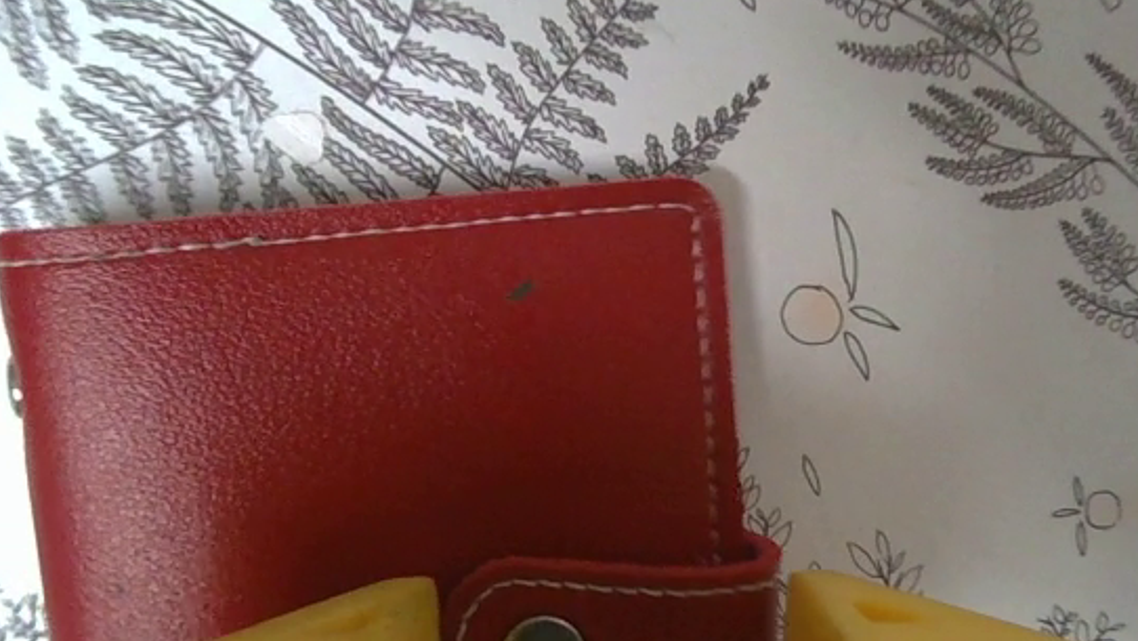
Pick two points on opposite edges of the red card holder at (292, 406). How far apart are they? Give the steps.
Real span ≈ 7.9 cm
Edges: (38, 543), (737, 488)
Span in pixels = √((737 - 38)² + (543 - 488)²) = 701 px
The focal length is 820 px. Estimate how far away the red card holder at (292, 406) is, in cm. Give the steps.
Depth = focal length · real span / span in pixels = 820 · 7.9 / 701 = 9.2 cm
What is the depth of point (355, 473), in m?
0.091
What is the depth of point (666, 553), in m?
0.094
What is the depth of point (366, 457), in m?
0.091
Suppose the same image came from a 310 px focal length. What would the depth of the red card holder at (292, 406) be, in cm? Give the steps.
Depth = focal length · real span / span in pixels = 310 · 7.9 / 701 = 3.5 cm
